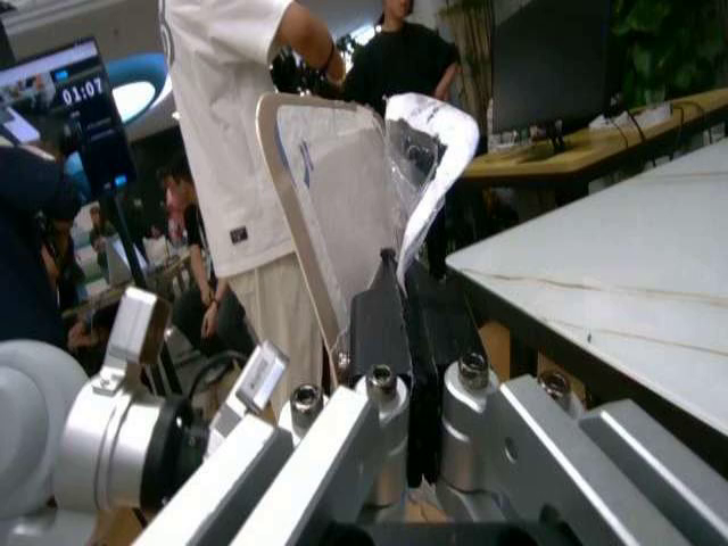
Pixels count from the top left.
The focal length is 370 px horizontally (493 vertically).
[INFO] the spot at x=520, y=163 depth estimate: 147.1 cm.
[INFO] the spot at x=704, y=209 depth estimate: 49.1 cm.
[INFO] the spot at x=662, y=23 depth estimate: 192.7 cm.
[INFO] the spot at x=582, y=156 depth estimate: 118.5 cm.
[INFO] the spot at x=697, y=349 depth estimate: 28.6 cm.
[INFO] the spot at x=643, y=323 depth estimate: 33.5 cm.
